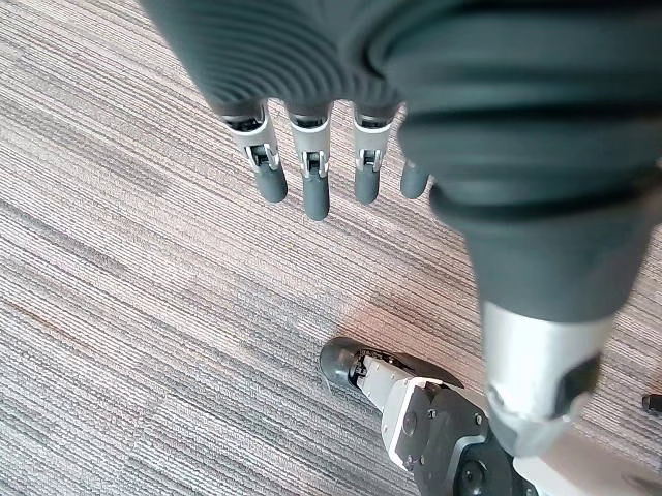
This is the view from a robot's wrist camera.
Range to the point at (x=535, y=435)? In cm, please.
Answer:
Looks like 7.7 cm.
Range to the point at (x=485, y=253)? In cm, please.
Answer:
Looks like 6.2 cm.
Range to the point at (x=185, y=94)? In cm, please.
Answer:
Looks like 47.5 cm.
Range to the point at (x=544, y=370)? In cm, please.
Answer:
Looks like 6.6 cm.
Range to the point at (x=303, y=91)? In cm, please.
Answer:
Looks like 7.8 cm.
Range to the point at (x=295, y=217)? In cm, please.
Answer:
Looks like 45.6 cm.
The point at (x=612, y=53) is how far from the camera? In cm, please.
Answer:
That's 4.1 cm.
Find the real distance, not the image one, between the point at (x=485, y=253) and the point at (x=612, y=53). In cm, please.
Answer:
Roughly 3.5 cm.
